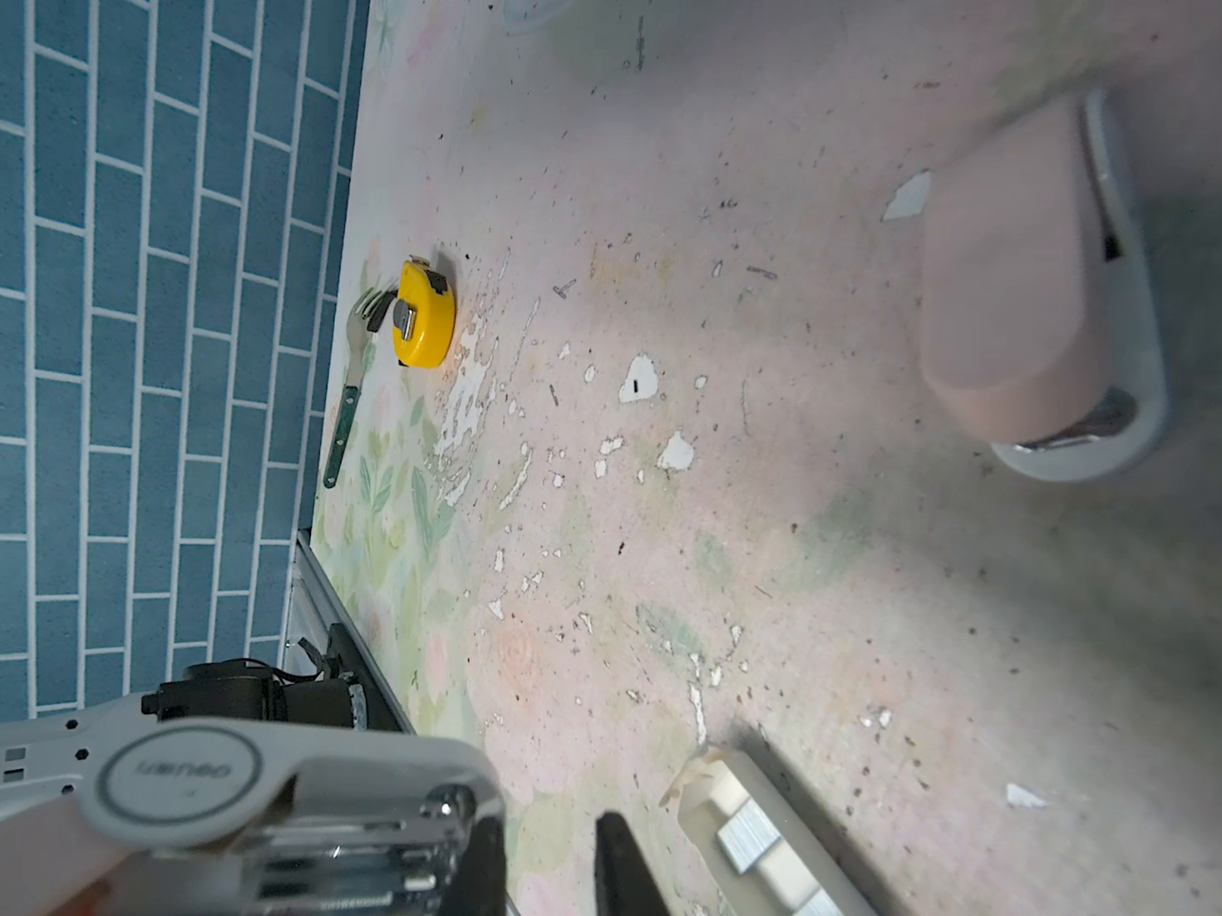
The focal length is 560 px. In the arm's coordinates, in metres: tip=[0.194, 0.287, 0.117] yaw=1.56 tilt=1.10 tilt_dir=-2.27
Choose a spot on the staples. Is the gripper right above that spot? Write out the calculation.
Staples: pixel (753, 834)
Spot straight below the gripper: (856, 750)
Error right in the image ≈ -0.031 m
Error up in the image ≈ -0.028 m
Image right, in the arm's axes = (cos(yaw), sin(yaw)) = (cos(1.56), sin(1.56)) = (0.011, 1.000)
Image up, in the arm's axes = (-sin(yaw), cos(yaw)) = (-1.000, 0.011)
Move = error right × image right + error up × image up = -0.031 × (0.011, 1.000) + (-0.028) × (-1.000, 0.011) = (0.028, -0.031) m
New position = tip + move = (0.194, 0.287) + (0.028, -0.031) = (0.222, 0.256) m
Length of the move = √(0.028² + (-0.031)²) = 0.042 m
Lined up (within 0.02 m)? 0.042 ≥ 0.02, so no
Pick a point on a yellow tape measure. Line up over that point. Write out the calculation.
Yellow tape measure: pixel (424, 315)
Spot straight below the gripper: (856, 750)
Error right in the image ≈ -0.232 m
Error up in the image ≈ 0.203 m
Image right, in the arm's axes = (cos(yaw), sin(yaw)) = (cos(1.56), sin(1.56)) = (0.011, 1.000)
Image up, in the arm's axes = (-sin(yaw), cos(yaw)) = (-1.000, 0.011)
Move = error right × image right + error up × image up = -0.232 × (0.011, 1.000) + 0.203 × (-1.000, 0.011) = (-0.206, -0.230) m
New position = tip + move = (0.194, 0.287) + (-0.206, -0.230) = (-0.012, 0.057) m
Length of the move = √((-0.206)² + (-0.230)²) = 0.309 m
Lined up before moving (within 0.02 m)? 0.309 ≥ 0.02, so no
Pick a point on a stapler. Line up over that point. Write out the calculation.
Stapler: pixel (1011, 283)
Spot straight below the gripper: (856, 750)
Error right in the image ≈ 0.055 m
Error up in the image ≈ 0.086 m
Image right, in the arm's axes = (cos(yaw), sin(yaw)) = (cos(1.56), sin(1.56)) = (0.011, 1.000)
Image up, in the arm's axes = (-sin(yaw), cos(yaw)) = (-1.000, 0.011)
Move = error right × image right + error up × image up = 0.055 × (0.011, 1.000) + 0.086 × (-1.000, 0.011) = (-0.085, 0.056) m
New position = tip + move = (0.194, 0.287) + (-0.085, 0.056) = (0.109, 0.343) m
Length of the move = √((-0.085)² + 0.056²) = 0.102 m
Lined up before moving (within 0.02 m)? 0.102 ≥ 0.02, so no
